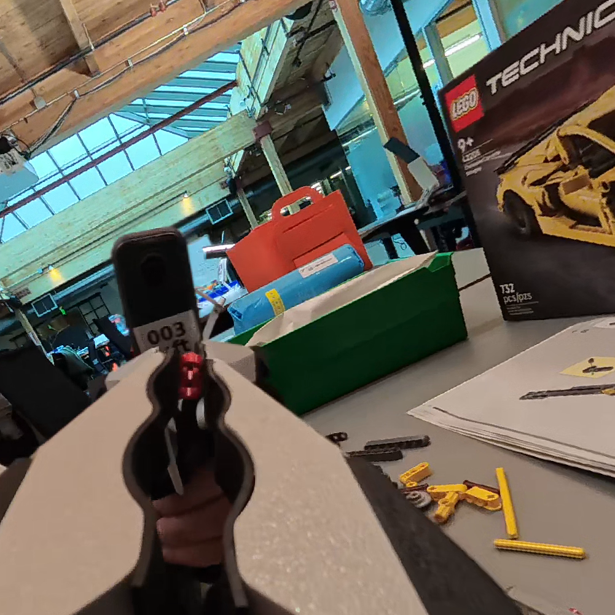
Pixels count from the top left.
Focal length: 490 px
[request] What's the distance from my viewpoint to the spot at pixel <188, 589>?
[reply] 294 millimetres.
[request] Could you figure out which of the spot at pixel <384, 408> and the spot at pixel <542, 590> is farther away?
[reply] The spot at pixel <384, 408>.
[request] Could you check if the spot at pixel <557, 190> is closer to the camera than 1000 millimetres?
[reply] Yes.
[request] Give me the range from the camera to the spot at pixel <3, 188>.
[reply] 4688 millimetres.
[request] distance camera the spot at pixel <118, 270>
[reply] 281 millimetres.
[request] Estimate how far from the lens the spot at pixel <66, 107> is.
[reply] 4928 millimetres.
